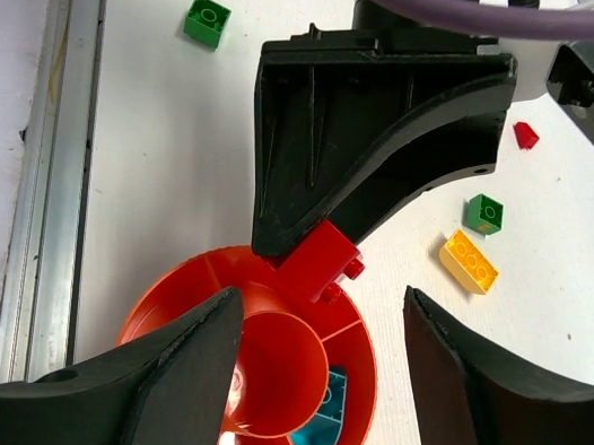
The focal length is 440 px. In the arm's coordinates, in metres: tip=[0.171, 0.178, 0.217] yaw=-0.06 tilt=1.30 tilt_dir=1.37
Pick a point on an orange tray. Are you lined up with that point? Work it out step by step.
Orange tray: pixel (291, 339)
Where the gripper would land if it went straight down: (204, 363)
Gap right in the picture ≈ 0.026 m
Gap up in the picture ≈ 0.003 m
Picture right, in the arm's axes = (cos(yaw), sin(yaw)) = (cos(-0.06), sin(-0.06)) = (0.998, -0.060)
Picture up, in the arm's axes = (-sin(yaw), cos(yaw)) = (0.060, 0.998)
Move = gap right × picture right + gap up × picture up = 0.026 × (0.998, -0.060) + 0.003 × (0.060, 0.998) = (0.026, 0.001) m
Target = tip + move = (0.171, 0.178) + (0.026, 0.001) = (0.197, 0.179) m
Distance to move = √(0.026² + 0.001²) = 0.026 m
Lined up (within 0.02 m)? 0.026 ≥ 0.02, so no
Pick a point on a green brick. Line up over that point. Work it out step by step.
Green brick: pixel (207, 17)
Where the gripper would land if it went straight down: (204, 363)
Gap right in the picture ≈ -0.037 m
Gap up in the picture ≈ 0.299 m
Picture right, in the arm's axes = (cos(yaw), sin(yaw)) = (cos(-0.06), sin(-0.06)) = (0.998, -0.060)
Picture up, in the arm's axes = (-sin(yaw), cos(yaw)) = (0.060, 0.998)
Move = gap right × picture right + gap up × picture up = -0.037 × (0.998, -0.060) + 0.299 × (0.060, 0.998) = (-0.019, 0.301) m
Target = tip + move = (0.171, 0.178) + (-0.019, 0.301) = (0.152, 0.479) m
Distance to move = √((-0.019)² + 0.301²) = 0.302 m
Already lined up (within 0.02 m)? 0.302 ≥ 0.02, so no
